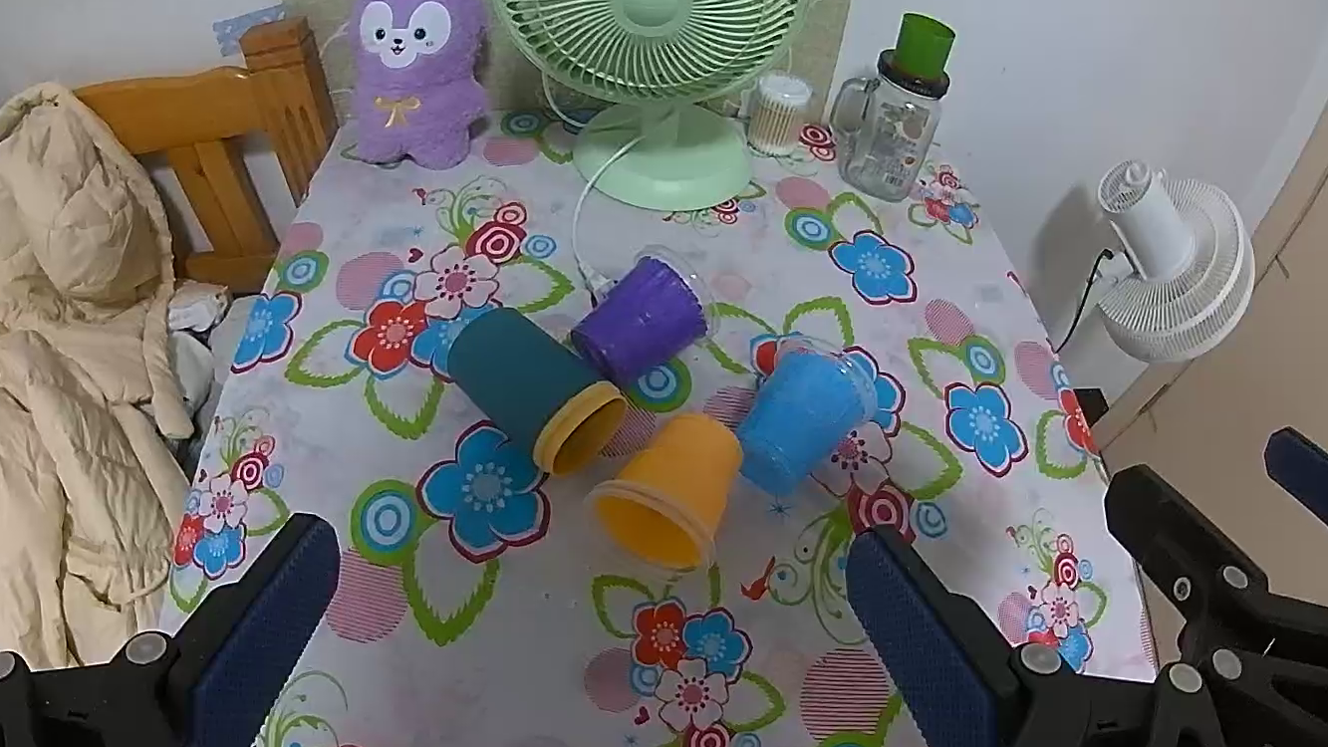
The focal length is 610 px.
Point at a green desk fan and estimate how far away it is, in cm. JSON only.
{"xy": [647, 8], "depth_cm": 35.2}
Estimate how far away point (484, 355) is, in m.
0.382
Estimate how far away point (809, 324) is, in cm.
46.4
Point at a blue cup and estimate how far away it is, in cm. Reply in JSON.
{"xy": [801, 418], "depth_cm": 34.7}
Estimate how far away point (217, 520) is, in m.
0.353
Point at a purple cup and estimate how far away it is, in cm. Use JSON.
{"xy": [642, 319], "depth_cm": 39.2}
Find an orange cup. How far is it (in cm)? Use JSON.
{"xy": [668, 488], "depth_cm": 30.4}
